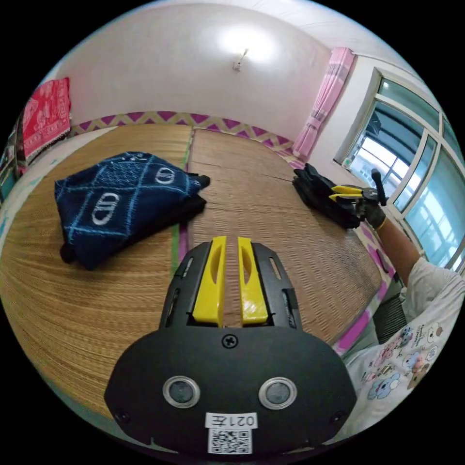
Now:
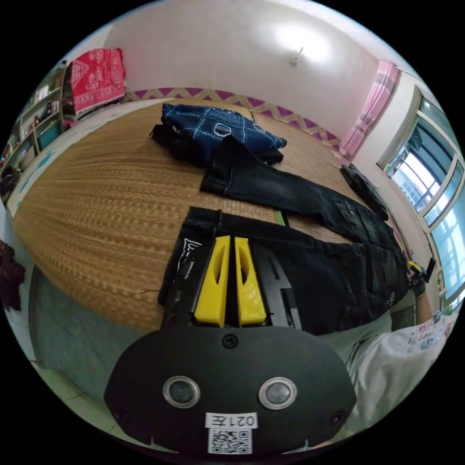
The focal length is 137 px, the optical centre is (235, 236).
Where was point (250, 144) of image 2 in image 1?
[144, 214]
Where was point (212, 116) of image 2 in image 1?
[101, 182]
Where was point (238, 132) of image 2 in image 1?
[125, 204]
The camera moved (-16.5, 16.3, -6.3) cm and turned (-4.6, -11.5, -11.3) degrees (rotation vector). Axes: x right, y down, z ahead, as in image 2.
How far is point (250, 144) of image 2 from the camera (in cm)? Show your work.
Same point in image 1: (144, 214)
Lens distortion: too large to triangulate
Depth ≈ 33.3 cm
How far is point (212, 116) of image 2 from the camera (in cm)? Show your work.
Same point in image 1: (101, 182)
Lens distortion: too large to triangulate
Depth ≈ 31.8 cm
